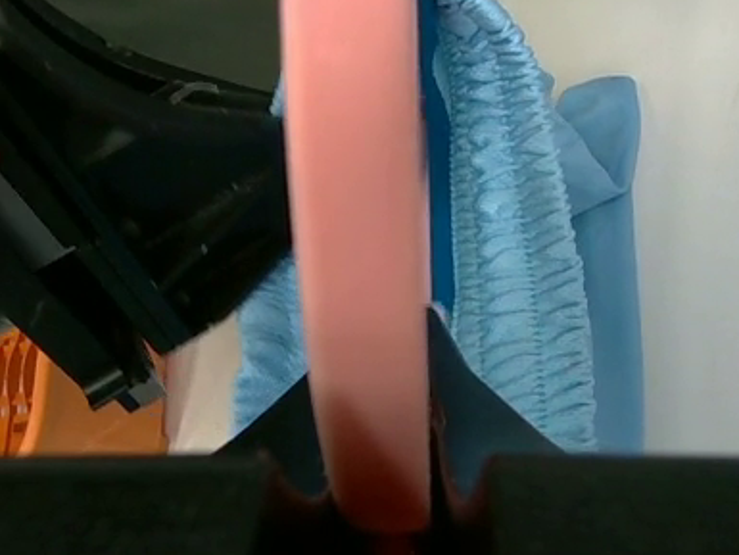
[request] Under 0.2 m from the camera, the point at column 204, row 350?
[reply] no
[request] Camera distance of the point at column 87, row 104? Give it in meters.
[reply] approx. 0.146 m
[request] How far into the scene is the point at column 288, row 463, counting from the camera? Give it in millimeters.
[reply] approx. 76 mm
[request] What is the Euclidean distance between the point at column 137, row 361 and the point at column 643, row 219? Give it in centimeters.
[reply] approx. 42.1 cm
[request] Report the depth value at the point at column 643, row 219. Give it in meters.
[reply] approx. 0.523 m
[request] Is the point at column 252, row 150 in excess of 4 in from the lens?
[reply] yes
